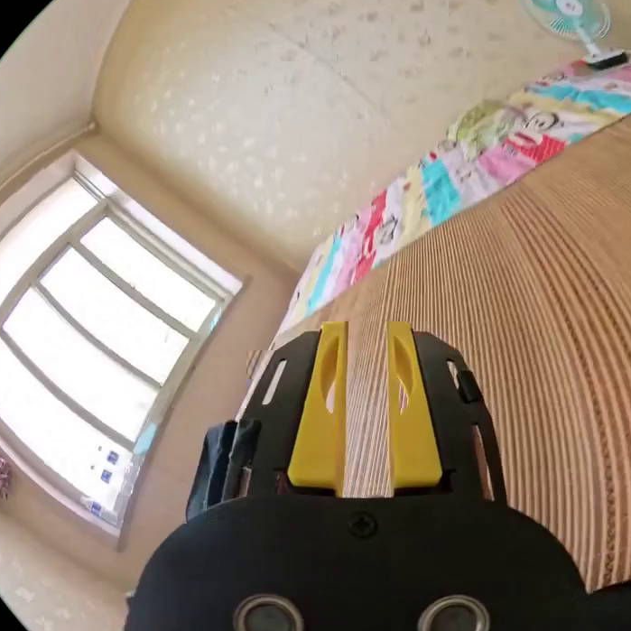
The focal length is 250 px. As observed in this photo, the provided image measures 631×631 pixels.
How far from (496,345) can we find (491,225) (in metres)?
0.324

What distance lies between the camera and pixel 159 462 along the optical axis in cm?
122.0

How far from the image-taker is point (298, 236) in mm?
1961

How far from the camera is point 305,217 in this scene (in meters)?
1.815

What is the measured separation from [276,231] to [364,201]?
0.769 meters

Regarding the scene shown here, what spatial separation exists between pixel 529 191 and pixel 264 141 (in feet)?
5.274

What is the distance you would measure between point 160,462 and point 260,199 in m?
1.900

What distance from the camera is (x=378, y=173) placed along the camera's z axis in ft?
4.588

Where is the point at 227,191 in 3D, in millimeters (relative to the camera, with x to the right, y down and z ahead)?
(-730, -975, 1847)

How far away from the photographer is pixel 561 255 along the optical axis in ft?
0.877

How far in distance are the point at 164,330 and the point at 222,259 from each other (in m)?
0.732

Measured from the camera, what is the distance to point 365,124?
1.199m

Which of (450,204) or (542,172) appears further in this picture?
(450,204)

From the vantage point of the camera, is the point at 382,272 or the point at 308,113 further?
the point at 308,113

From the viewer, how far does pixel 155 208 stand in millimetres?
1862

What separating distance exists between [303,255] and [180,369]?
1312 millimetres

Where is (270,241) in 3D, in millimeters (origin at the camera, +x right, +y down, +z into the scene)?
(-393, -623, 2095)

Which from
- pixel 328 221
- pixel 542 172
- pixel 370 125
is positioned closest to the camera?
pixel 542 172

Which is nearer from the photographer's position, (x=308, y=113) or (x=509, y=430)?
(x=509, y=430)

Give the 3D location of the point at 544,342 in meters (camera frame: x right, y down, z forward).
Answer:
(0.297, 0.032, 0.238)

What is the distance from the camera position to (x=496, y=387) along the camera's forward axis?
10.62 inches

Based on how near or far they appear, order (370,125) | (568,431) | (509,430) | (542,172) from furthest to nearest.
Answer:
(370,125) > (542,172) > (509,430) > (568,431)

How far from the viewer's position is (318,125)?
50.96 inches
